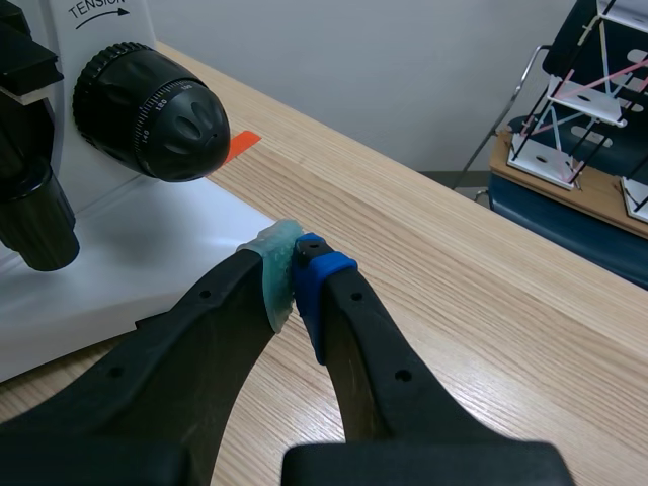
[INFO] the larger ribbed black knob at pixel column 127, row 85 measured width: 7.1 cm.
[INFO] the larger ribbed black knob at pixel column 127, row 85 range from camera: 16.6 cm.
